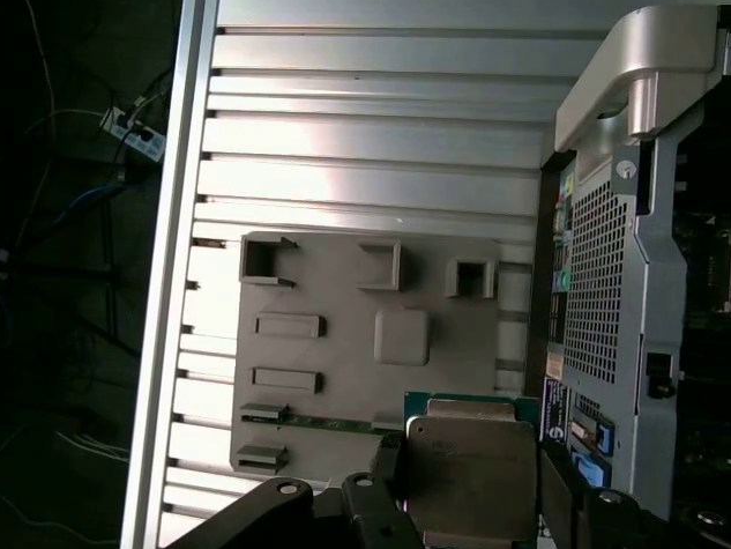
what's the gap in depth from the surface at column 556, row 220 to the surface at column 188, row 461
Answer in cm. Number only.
5.5
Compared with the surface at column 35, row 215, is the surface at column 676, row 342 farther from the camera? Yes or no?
No
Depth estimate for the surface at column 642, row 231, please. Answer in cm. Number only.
21.7
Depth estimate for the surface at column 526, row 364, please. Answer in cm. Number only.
35.1
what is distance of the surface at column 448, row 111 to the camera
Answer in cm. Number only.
39.0
